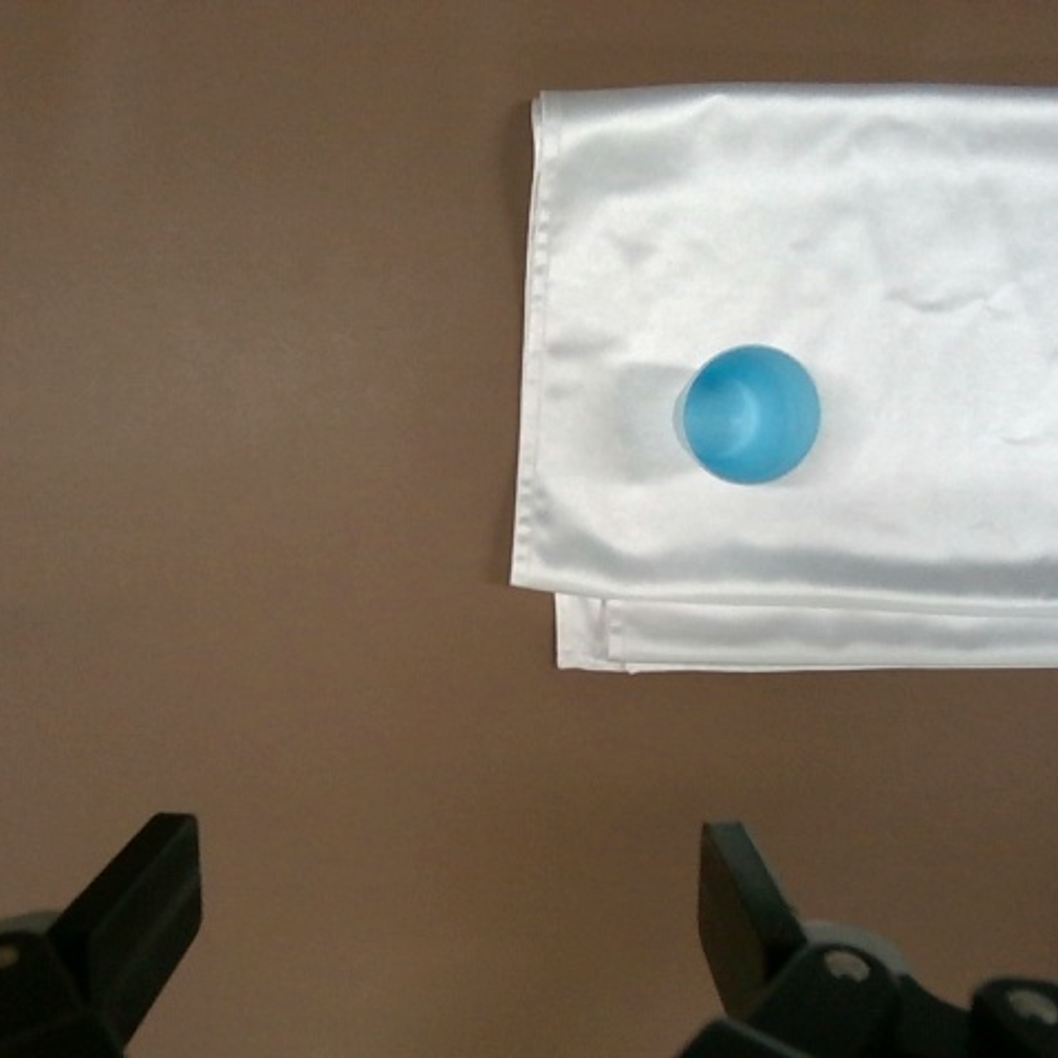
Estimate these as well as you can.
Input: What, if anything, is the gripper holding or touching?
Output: The gripper is not holding or touching anything, as its jaws are open and empty.
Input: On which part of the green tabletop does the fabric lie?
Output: The tabletop is brown rather than green, and the fabric lies on its right side in the view.
Input: What gripper opening do I need for the blue cup at (748, 415)? Tell me briefly.
Output: 7.5 centimeters
Input: At what distance from the camera does the blue cup at (748, 415) appear? Tell me briefly.
Output: Roughly 45.2 centimeters.
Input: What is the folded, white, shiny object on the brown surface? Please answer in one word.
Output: Cloth
